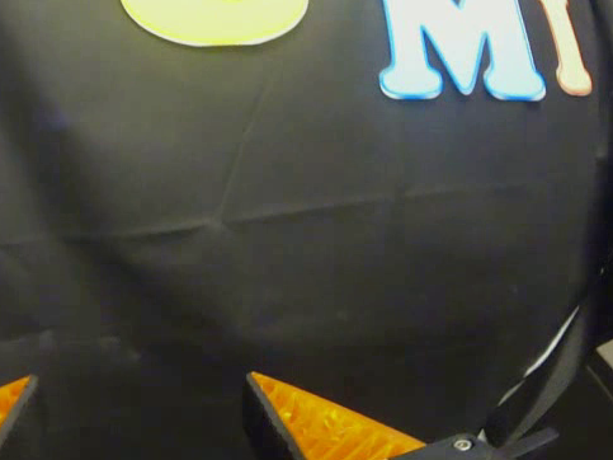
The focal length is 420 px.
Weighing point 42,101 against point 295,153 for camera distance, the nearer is point 42,101.
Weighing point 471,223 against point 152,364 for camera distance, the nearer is point 152,364.
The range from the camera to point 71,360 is 530 millimeters.
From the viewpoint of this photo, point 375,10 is 583 millimeters away.
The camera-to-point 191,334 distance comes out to 614 millimeters.
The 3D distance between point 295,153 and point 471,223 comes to 378 millimeters.
